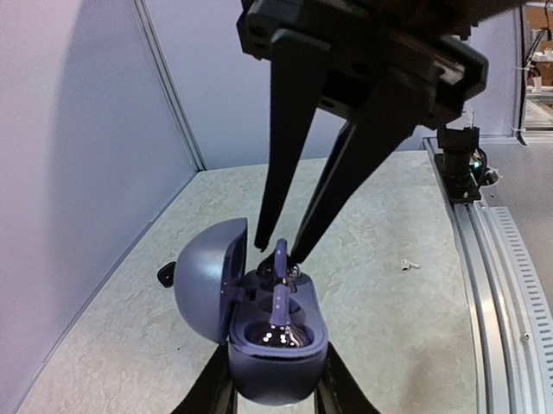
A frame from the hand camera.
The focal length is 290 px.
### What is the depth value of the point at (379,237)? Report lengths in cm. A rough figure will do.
49 centimeters

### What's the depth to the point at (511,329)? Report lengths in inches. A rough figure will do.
11 inches

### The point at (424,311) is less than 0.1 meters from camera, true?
No

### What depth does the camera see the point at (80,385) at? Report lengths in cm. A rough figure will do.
36 centimeters

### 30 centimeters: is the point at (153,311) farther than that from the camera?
Yes

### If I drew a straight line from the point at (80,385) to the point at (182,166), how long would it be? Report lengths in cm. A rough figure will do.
73 centimeters

